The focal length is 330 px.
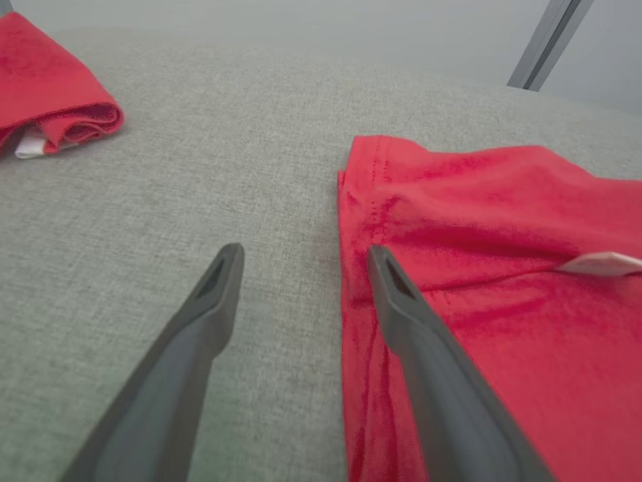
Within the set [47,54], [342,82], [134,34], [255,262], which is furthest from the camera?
[134,34]

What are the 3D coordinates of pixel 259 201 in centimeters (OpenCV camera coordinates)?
(-2.8, -1.8, 14.7)

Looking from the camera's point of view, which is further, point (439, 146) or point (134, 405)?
point (439, 146)

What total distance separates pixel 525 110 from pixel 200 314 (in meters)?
0.284

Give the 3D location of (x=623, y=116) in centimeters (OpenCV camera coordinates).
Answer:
(25.9, -10.6, 27.0)

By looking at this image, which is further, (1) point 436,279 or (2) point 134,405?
(1) point 436,279

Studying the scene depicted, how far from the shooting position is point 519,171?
147 mm

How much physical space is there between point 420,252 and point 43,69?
0.220 meters

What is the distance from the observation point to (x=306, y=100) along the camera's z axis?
0.219 meters

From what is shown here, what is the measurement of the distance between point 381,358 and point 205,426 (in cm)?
5.5

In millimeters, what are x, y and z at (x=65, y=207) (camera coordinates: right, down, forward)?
(-109, -14, 135)

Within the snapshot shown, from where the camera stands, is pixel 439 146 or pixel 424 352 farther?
pixel 439 146

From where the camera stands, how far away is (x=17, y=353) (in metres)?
0.097

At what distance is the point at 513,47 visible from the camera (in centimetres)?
51.9

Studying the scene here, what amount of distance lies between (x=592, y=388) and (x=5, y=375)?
0.184 metres

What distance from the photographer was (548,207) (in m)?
0.141

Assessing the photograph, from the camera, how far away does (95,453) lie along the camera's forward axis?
0.051m

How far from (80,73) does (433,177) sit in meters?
0.202

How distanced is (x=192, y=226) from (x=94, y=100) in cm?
8.8

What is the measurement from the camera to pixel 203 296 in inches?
3.18

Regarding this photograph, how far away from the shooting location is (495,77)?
0.556 m

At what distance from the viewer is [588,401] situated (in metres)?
0.103

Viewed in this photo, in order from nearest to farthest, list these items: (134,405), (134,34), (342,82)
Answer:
1. (134,405)
2. (342,82)
3. (134,34)
